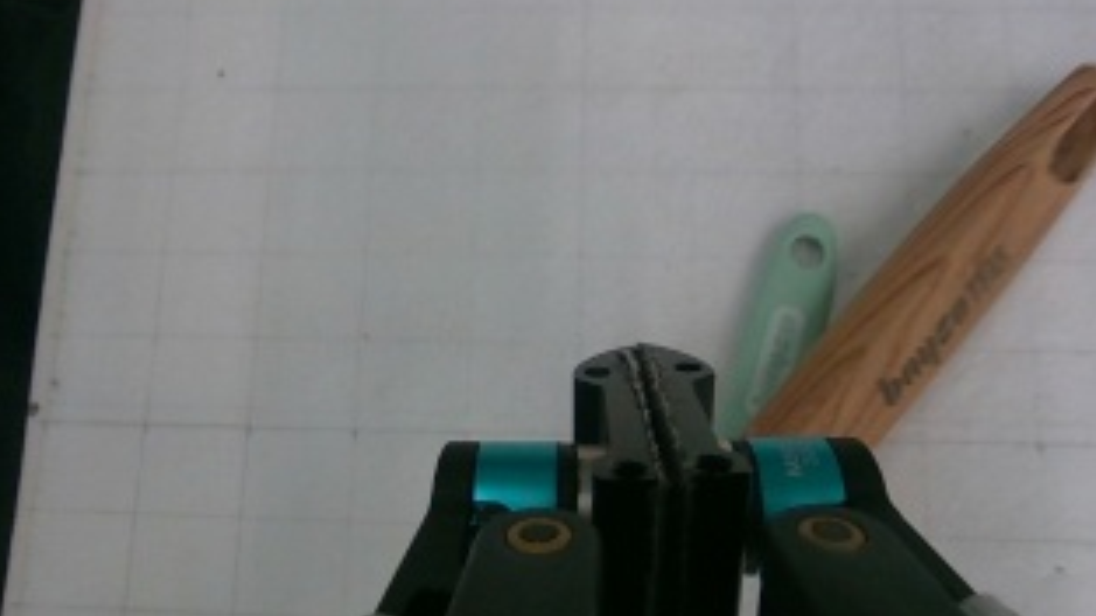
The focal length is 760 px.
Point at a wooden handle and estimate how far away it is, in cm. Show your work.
Position in the image: (905, 323)
Endpoints: (907, 235), (988, 302)
Apparent size = √((988 − 907)² + (302 − 235)²) = 105 px
Real size ≈ 1.9 cm
Distance from the camera = focal length × real size ÷ apparent size = 760 × 1.9 ÷ 105 = 13.8 cm
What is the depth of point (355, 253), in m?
0.170
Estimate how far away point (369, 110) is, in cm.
17.5
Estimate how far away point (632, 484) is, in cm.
7.6
